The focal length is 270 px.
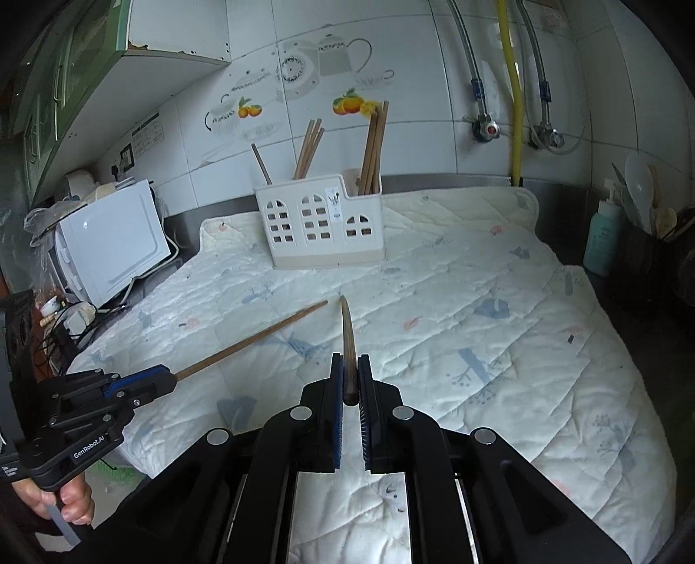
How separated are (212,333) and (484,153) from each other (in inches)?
21.82

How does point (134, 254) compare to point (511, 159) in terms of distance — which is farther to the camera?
point (134, 254)

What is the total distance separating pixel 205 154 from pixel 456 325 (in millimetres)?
684

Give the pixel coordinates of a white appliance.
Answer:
(110,242)

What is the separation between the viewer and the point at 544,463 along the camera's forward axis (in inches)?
4.47

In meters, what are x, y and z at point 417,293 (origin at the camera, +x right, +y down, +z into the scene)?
(0.086, -0.002, 0.318)

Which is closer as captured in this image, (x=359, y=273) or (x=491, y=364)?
(x=491, y=364)

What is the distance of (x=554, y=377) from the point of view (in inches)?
6.68

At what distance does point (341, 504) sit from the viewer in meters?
0.127

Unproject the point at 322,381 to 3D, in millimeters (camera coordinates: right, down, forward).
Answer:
(-9, 34, 101)

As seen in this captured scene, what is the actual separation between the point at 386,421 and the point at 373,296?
0.254 meters

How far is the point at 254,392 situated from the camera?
0.719ft

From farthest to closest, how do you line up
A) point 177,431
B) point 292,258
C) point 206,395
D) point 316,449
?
point 292,258, point 206,395, point 177,431, point 316,449

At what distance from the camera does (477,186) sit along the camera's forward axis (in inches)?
16.96

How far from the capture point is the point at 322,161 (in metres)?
0.508

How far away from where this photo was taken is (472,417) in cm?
16.6

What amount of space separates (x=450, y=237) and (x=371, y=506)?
17.40 inches

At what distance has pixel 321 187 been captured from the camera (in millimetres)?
353
